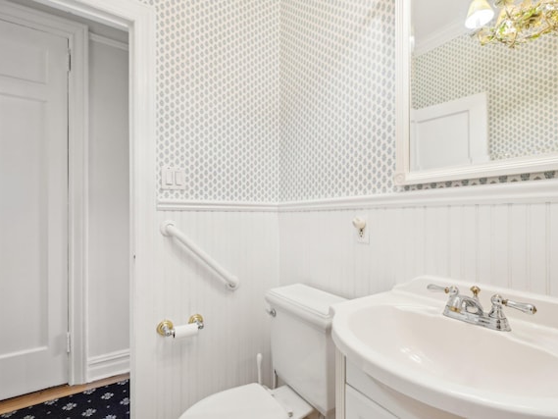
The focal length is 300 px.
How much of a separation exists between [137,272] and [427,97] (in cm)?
130

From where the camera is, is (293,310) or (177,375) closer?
(293,310)

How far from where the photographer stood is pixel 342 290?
4.15ft

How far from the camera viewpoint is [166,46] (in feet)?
4.39

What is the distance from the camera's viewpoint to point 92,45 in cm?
204

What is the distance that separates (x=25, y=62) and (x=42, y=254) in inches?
46.1

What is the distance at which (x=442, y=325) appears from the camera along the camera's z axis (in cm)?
77

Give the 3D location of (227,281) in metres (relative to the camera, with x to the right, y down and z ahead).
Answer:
(-0.25, 0.35, 1.45)

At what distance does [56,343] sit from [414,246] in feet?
7.26

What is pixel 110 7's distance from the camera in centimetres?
122

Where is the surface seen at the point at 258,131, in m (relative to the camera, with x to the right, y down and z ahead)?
(-0.11, -0.42, 1.62)

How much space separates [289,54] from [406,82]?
820mm

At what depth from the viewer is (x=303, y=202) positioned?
1.48 metres

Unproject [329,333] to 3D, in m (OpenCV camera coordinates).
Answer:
(0.18, 0.42, 1.01)

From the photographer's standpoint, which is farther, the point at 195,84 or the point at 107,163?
the point at 107,163

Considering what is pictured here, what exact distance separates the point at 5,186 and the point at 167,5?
1430 millimetres

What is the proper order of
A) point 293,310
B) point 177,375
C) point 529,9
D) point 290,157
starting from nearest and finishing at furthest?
point 529,9
point 293,310
point 177,375
point 290,157

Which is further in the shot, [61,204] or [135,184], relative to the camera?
[61,204]

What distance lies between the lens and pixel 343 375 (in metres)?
0.79

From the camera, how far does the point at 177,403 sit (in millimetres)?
1371

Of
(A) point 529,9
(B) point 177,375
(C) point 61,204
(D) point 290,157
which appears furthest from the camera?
(C) point 61,204

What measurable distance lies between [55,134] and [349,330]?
6.97ft

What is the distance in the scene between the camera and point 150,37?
1.30 meters
